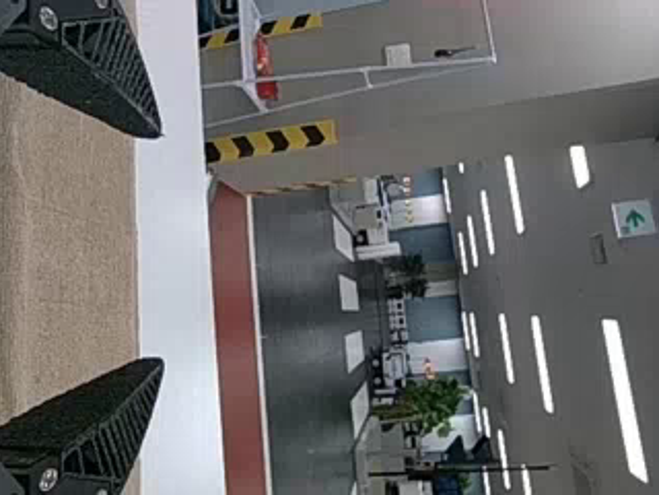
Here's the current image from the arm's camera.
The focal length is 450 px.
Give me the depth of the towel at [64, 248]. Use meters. Around 0.38 metres
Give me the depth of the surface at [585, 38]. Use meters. Around 2.07 metres
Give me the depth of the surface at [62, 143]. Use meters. Around 0.38 metres
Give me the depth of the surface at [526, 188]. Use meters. Around 5.84 metres
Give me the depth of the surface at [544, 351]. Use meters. Around 5.84 metres
